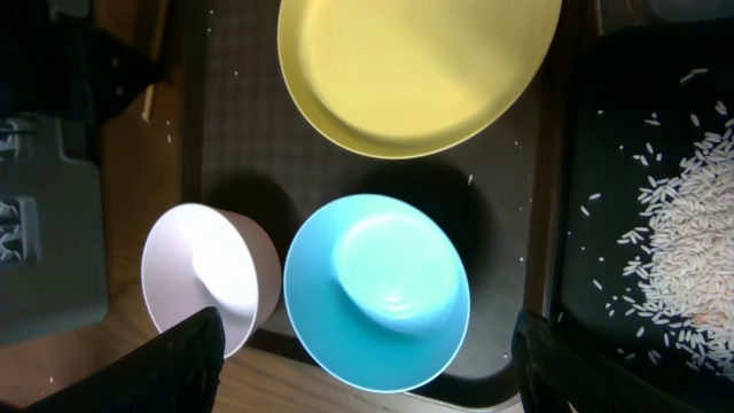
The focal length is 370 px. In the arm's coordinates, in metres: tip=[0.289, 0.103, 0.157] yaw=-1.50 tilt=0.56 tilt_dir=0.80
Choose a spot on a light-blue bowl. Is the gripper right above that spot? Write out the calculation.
Light-blue bowl: at (375, 286)
Going straight down, the gripper lands at: (456, 256)
Offset right in the picture ≈ -0.059 m
Offset up in the picture ≈ -0.028 m
Picture right, in the arm's axes = (cos(yaw), sin(yaw)) = (cos(-1.50), sin(-1.50)) = (0.071, -0.997)
Picture up, in the arm's axes = (-sin(yaw), cos(yaw)) = (0.997, 0.071)
Move = offset right × picture right + offset up × picture up = -0.059 × (0.071, -0.997) + (-0.028) × (0.997, 0.071) = (-0.032, 0.057) m
Goal = tip + move = (0.289, 0.103) + (-0.032, 0.057) = (0.257, 0.160) m
Distance to move = √((-0.032)² + 0.057²) = 0.065 m
Lined up (within 0.02 m)? 0.065 ≥ 0.02, so no
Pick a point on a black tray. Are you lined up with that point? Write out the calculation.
Black tray: at (633, 68)
Going straight down, the gripper lands at: (456, 256)
Offset right in the picture ≈ 0.095 m
Offset up in the picture ≈ 0.111 m
Picture right, in the arm's axes = (cos(yaw), sin(yaw)) = (cos(-1.50), sin(-1.50)) = (0.071, -0.997)
Picture up, in the arm's axes = (-sin(yaw), cos(yaw)) = (0.997, 0.071)
Move = offset right × picture right + offset up × picture up = 0.095 × (0.071, -0.997) + 0.111 × (0.997, 0.071) = (0.117, -0.087) m
Goal = tip + move = (0.289, 0.103) + (0.117, -0.087) = (0.406, 0.016) m
Distance to move = √(0.117² + (-0.087)²) = 0.146 m
Lined up (within 0.02 m)? 0.146 ≥ 0.02, so no
